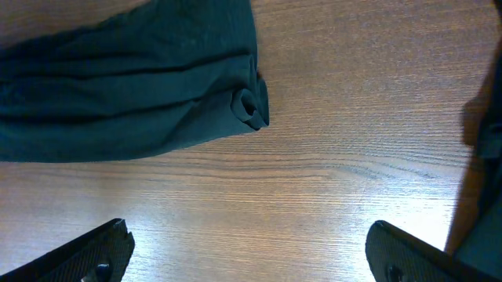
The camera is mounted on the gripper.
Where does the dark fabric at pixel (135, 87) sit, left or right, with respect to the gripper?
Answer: Left.
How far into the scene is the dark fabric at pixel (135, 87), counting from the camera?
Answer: 11.5 inches.
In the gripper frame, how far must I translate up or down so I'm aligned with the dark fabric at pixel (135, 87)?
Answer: 0.2 inches up.
